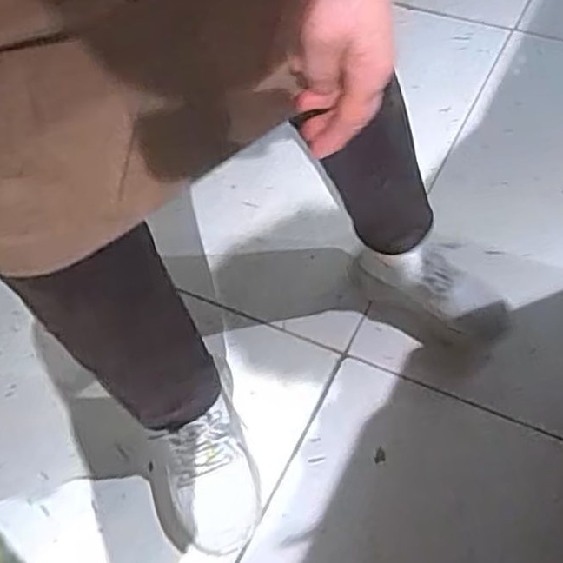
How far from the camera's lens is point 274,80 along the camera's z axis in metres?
0.563

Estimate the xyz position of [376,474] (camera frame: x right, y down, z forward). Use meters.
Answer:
(0.132, 0.246, 0.928)

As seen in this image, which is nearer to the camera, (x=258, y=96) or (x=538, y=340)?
(x=258, y=96)

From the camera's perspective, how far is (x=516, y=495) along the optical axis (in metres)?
0.856

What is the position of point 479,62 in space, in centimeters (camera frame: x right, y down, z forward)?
(41.5, -46.1, 130.8)

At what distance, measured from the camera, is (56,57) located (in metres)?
0.486

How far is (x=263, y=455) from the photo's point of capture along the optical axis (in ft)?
3.188

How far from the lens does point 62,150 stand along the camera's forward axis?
50.5cm

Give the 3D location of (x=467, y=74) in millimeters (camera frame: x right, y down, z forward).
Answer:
(384, -429, 1294)

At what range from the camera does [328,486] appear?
938mm

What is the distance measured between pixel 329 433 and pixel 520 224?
1.726 feet

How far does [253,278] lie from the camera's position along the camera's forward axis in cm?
113.5

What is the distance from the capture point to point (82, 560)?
3.139ft

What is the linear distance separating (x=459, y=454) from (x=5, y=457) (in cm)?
61.2

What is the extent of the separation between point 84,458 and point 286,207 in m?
0.468

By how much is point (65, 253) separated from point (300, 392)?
0.545 meters

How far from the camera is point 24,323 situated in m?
1.171

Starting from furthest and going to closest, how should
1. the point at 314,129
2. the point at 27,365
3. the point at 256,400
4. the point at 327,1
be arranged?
the point at 27,365 → the point at 256,400 → the point at 314,129 → the point at 327,1

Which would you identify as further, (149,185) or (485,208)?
(485,208)

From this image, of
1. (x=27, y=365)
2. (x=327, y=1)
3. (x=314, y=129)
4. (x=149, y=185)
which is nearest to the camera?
(x=327, y=1)

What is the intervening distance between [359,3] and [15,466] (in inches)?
34.13

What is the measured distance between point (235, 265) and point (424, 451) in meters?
0.434

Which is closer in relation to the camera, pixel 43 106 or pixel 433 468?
pixel 43 106
